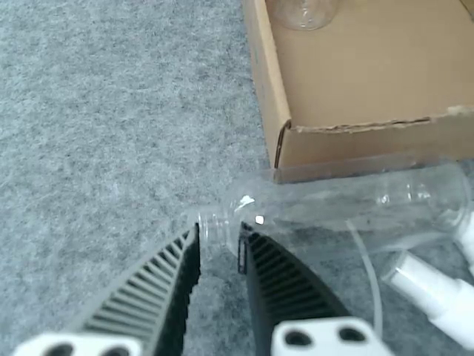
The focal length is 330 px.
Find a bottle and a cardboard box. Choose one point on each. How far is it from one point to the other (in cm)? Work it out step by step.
Bottle: at (445, 298), depth ~ 13.7 cm
Cardboard box: at (374, 83), depth ~ 21.2 cm
Gap across the image ~ 11.0 cm
Depth gap = 21.2 - 13.7 = 7.5 cm
Distance = sqrt(gap across the image**2 + depth gap**2) = sqrt(11.0**2 + 7.5**2) = 13.3 cm
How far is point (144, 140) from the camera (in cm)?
20.2
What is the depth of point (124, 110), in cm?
21.2
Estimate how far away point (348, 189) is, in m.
0.15
